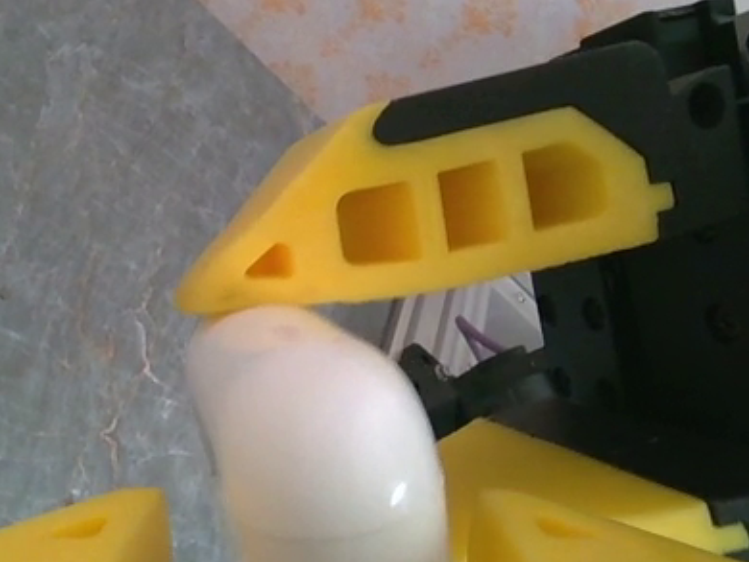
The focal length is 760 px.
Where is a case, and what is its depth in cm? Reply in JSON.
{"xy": [323, 518], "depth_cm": 6.9}
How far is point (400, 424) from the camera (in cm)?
7.6
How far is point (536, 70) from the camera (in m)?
0.095
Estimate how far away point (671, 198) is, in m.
0.098
